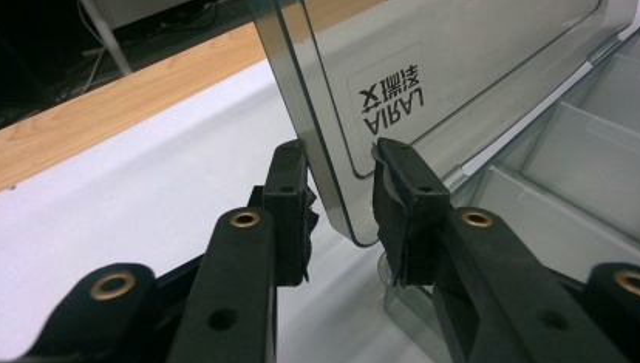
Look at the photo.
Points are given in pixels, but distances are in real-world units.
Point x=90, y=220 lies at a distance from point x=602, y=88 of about 249 mm.
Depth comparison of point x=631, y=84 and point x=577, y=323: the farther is point x=631, y=84.
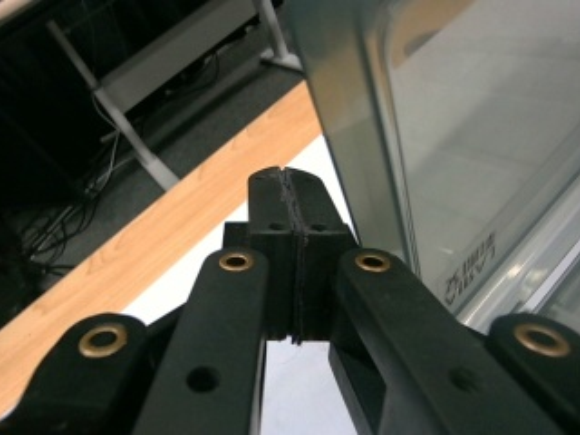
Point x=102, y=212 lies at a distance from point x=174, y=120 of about 556 mm.
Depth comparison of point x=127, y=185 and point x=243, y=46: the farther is point x=243, y=46.
